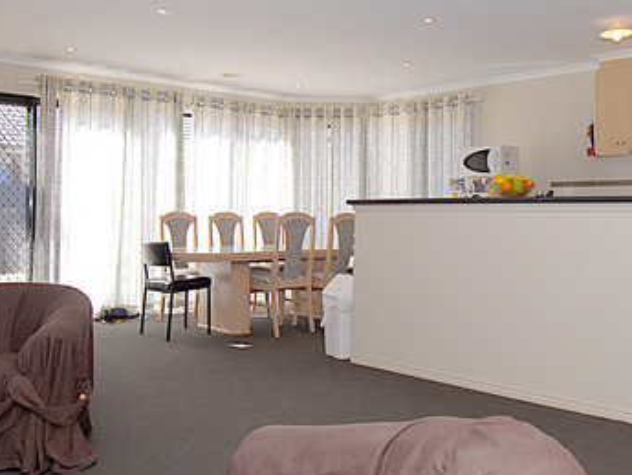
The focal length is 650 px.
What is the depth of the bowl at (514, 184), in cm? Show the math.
Endpoints: (489, 185), (535, 183)
True size ~ 27.9 cm
Apparent size = sqrt((535 - 489)**2 + (185 - 183)**2) = 46 px
Depth = focal length * true size / apparent size = 650 * 27.9 / 46 = 394.2 cm
